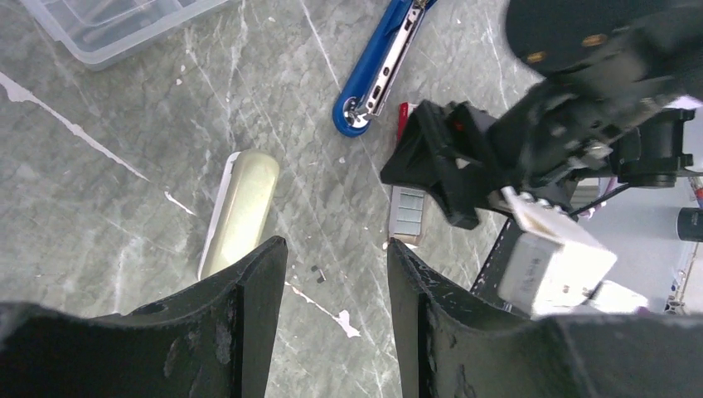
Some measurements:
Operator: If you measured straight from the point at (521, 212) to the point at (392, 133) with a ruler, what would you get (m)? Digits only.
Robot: 0.177
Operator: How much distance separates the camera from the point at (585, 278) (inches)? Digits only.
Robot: 7.6
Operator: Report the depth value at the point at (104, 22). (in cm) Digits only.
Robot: 20.3
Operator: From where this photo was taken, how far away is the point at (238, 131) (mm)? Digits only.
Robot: 282
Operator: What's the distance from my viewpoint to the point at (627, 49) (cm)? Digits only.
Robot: 14.6
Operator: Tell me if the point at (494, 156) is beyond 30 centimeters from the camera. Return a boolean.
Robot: False
